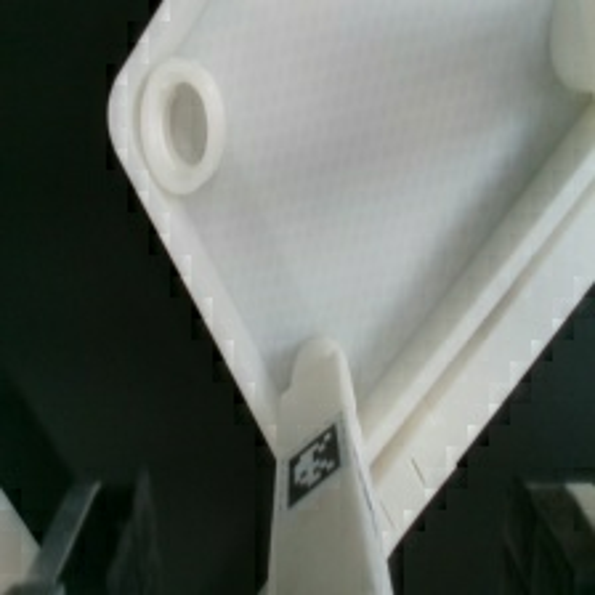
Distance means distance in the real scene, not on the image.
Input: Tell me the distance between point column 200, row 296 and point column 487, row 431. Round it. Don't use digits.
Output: Sixteen centimetres.
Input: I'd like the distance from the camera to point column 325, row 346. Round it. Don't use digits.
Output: Twenty-two centimetres.
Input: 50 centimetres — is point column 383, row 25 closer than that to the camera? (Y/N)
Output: Y.
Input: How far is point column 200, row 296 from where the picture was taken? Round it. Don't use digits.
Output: Nineteen centimetres.
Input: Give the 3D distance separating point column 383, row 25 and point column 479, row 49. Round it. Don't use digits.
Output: Five centimetres.
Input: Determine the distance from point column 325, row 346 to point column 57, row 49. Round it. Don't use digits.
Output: Sixteen centimetres.
